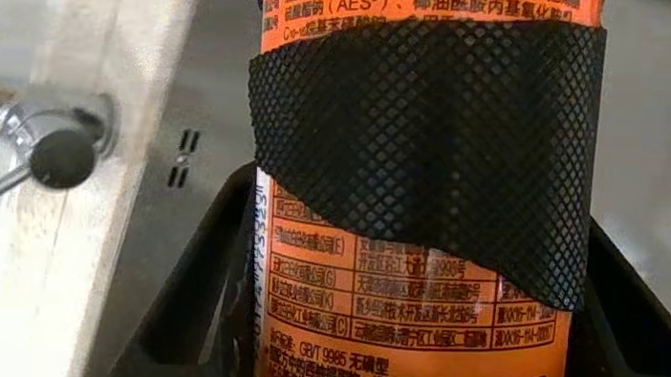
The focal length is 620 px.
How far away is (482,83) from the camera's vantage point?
0.264 feet

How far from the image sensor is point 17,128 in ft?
1.35

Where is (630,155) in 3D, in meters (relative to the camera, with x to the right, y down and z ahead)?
(0.206, -0.023, 0.430)

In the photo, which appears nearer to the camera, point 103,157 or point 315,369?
point 315,369

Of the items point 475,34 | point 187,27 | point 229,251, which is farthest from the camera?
point 187,27

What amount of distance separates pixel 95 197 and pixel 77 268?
0.07 m

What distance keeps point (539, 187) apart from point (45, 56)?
489 mm

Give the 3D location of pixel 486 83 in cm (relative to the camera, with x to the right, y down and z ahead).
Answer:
(2.0, -1.4, 8.1)

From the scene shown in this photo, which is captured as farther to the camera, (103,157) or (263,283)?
(103,157)

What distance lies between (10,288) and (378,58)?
58.3 cm

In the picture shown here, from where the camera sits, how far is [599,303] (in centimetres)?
10.5

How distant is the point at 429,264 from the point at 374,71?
27mm

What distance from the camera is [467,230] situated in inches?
3.25

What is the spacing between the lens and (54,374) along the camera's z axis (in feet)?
1.75

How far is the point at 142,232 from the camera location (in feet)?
1.64

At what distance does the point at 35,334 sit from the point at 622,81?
1.779ft

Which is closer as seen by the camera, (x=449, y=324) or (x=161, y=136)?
(x=449, y=324)

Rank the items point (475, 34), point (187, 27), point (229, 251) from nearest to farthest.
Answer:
point (475, 34) < point (229, 251) < point (187, 27)

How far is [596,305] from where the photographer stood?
0.10 m

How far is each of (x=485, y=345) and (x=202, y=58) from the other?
16.04 inches

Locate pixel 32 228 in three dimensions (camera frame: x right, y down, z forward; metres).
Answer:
(-0.270, 0.036, 0.548)

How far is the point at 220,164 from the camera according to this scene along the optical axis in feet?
1.67

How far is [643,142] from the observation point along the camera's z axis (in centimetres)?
42.4
